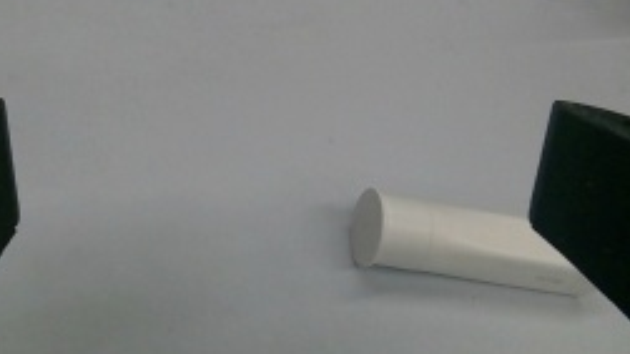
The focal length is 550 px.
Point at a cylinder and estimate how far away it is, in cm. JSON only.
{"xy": [460, 239], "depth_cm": 18.8}
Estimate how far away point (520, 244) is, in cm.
19.3
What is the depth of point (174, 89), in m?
0.24
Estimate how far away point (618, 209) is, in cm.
7.6
